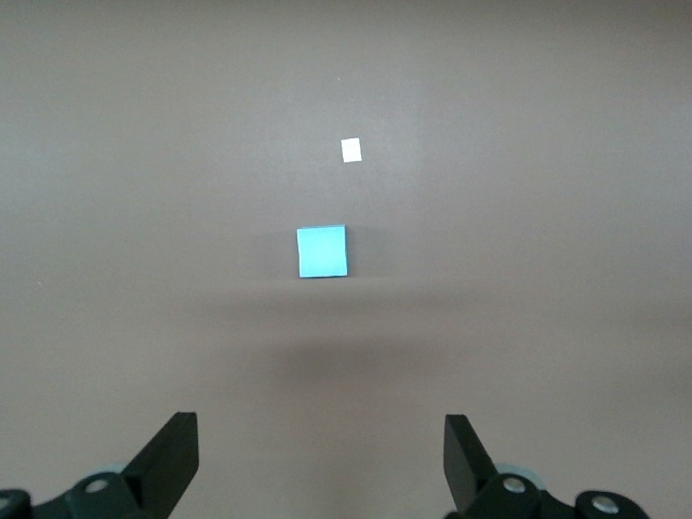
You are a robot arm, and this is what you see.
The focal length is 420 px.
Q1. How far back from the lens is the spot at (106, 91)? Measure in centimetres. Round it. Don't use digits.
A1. Fifty-four centimetres

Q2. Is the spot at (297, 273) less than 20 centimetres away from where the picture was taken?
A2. No

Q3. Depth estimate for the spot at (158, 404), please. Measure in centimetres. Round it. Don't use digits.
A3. Sixty-one centimetres

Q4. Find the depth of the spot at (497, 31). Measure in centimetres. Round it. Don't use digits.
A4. Fifty-three centimetres

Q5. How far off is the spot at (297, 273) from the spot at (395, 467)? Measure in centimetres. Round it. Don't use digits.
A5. Thirty-three centimetres

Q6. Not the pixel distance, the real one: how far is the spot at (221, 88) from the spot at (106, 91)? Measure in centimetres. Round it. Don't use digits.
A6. Fifteen centimetres

